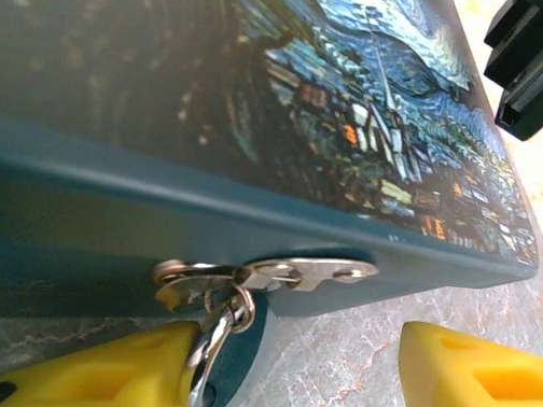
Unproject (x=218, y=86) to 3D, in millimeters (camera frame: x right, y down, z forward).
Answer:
(-7, -15, 54)

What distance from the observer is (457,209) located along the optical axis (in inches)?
3.33

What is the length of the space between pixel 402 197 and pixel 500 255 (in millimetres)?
35

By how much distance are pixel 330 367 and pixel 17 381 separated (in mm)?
103

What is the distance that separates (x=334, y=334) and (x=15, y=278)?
0.11 meters

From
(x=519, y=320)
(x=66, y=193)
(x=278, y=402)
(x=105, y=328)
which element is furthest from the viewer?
(x=519, y=320)

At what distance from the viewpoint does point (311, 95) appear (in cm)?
6.7

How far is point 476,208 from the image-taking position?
0.09 meters

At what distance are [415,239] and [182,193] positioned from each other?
43mm

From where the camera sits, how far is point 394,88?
0.282 ft

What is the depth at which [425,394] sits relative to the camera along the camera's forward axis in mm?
78

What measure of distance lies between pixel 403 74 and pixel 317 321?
0.09 meters

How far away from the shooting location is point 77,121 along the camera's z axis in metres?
0.04

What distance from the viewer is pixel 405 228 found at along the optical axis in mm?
71

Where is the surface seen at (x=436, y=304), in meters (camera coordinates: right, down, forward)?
(0.087, 0.053, 0.221)

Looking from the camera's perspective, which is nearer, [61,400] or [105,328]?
[61,400]

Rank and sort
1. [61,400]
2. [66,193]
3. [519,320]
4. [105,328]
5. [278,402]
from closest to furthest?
[66,193] < [61,400] < [105,328] < [278,402] < [519,320]

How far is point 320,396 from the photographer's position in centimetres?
14.0

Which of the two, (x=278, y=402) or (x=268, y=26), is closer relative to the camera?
(x=268, y=26)

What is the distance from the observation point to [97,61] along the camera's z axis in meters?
0.04

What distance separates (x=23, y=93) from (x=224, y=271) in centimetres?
4.1

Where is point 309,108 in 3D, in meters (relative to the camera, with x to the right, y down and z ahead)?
(0.006, -0.015, 0.065)

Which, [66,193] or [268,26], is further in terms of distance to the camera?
[268,26]
